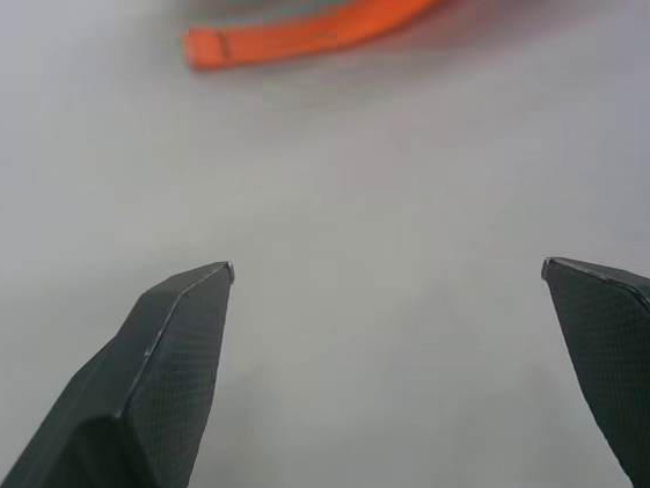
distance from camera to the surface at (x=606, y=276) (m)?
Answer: 0.079 meters.
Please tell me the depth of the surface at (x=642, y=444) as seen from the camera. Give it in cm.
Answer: 6.8 centimeters.
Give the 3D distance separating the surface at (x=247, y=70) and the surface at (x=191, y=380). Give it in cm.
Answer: 14.5 centimeters.
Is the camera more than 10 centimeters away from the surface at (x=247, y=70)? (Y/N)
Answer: Y.
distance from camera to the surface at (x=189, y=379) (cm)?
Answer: 7.4 centimeters.
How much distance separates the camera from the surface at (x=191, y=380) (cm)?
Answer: 7.5 centimeters.
